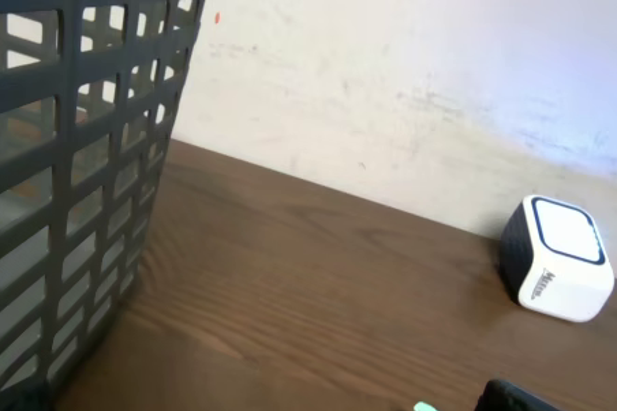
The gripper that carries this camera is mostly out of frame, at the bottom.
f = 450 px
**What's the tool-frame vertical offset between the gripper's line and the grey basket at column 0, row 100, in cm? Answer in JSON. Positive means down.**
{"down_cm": -5.7}

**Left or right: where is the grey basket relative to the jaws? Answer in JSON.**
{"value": "left"}

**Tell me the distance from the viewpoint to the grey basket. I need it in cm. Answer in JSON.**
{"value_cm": 11.0}

